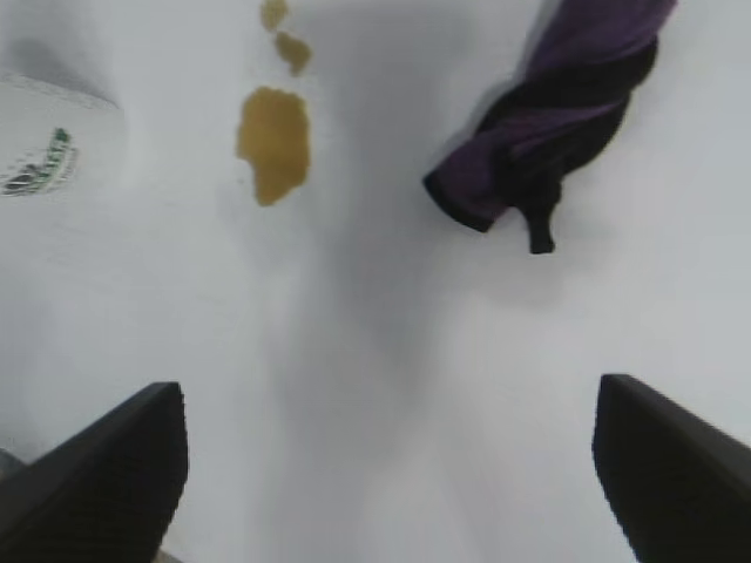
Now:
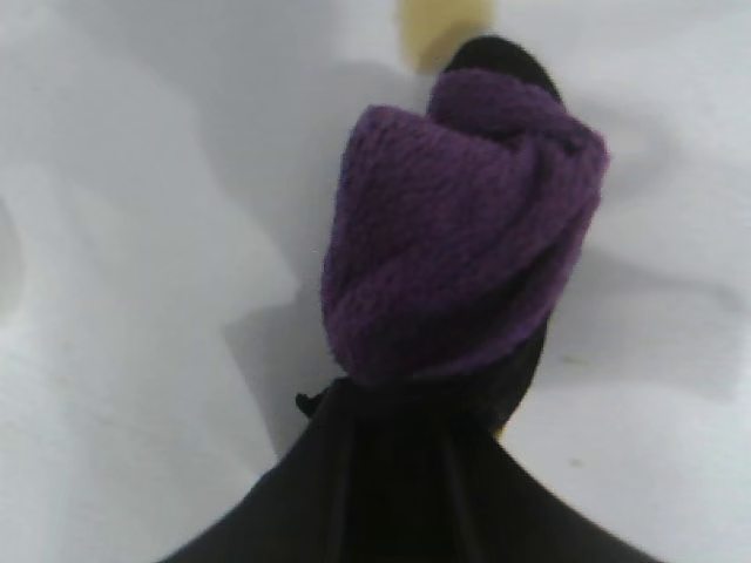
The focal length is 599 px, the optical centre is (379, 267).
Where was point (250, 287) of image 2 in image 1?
[203, 131]
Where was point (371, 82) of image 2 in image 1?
[242, 35]
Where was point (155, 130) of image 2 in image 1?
[170, 70]
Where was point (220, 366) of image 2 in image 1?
[192, 172]
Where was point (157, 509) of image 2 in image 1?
[166, 254]
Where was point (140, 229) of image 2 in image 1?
[163, 114]
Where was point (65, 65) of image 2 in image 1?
[139, 50]
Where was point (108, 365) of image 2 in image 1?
[149, 182]
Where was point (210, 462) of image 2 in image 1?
[188, 222]
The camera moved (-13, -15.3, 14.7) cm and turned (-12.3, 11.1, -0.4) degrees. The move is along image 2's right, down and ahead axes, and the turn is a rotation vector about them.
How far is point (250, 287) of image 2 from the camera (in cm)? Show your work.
In image 1: (203, 131)
Lens distortion: small
Corrected for the turn = (203, 131) rotated by (12.3, -11.1, 0.4) degrees = (48, -35)
Parallax in y = -35 - 287 = -322 px
Pixels from centre = -35 - 267 = -302 px
Depth = (focal length * move down - pixels from centre * move ahead) / parallax = (599 * (-15.3) - (-302) * 14.7) / (-322) = (-9164.7 - (-4439.4)) / (-322) = -4725.3 / (-322) = 14.7 cm
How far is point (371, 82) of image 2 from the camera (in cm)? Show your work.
In image 1: (242, 35)
Lens distortion: small
Corrected for the turn = (242, 35) rotated by (12.3, -11.1, 0.4) degrees = (88, -156)
Parallax in x = 88 - 371 = -283 px
Pixels from centre = 88 - 379 = -291 px
Depth = (focal length * move right - pixels from centre * move ahead) / parallax = (599 * (-13) - (-291) * 14.7) / (-283) = (-7787 - (-4277.7)) / (-283) = -3509.3 / (-283) = 12.4 cm
